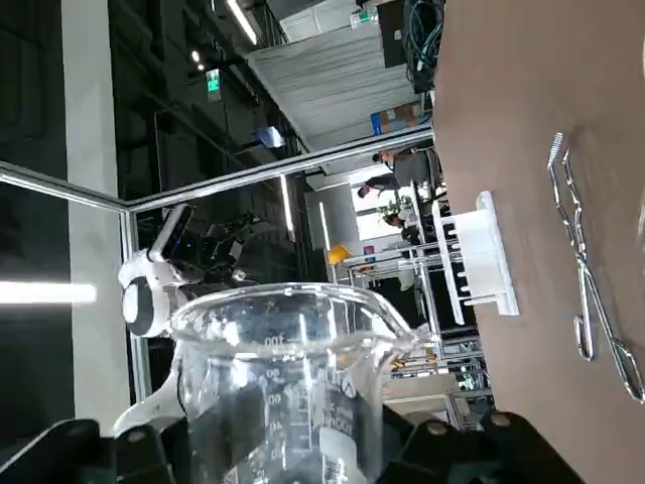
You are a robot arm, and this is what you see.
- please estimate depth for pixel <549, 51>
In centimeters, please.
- It's roughly 35.4 cm from the lens.
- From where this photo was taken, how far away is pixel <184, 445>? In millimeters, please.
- Roughly 96 mm.
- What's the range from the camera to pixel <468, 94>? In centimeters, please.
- Its depth is about 68.5 cm.
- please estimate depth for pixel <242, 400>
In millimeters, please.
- That's 94 mm.
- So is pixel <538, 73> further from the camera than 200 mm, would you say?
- Yes.
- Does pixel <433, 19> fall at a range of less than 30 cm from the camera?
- No.
